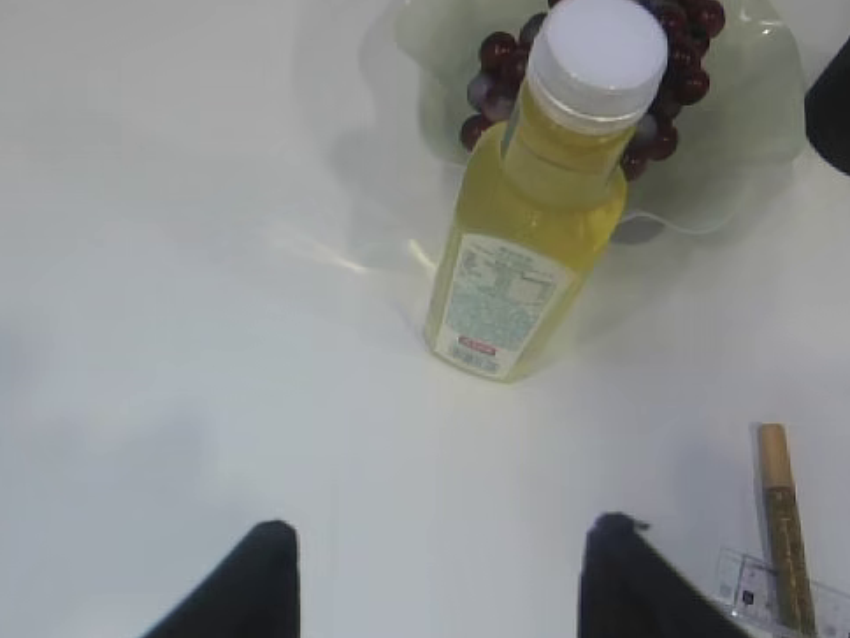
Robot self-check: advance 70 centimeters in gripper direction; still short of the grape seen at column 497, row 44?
no
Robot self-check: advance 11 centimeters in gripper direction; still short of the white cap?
yes
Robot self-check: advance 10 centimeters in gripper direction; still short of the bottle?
yes
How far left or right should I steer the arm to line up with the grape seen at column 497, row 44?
That's 2.9 centimeters to the right.
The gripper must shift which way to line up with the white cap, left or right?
Right, no doubt.
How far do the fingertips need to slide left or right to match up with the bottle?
Best guess: 3.7 centimeters to the right.
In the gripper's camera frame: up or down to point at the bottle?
Move the hand up.
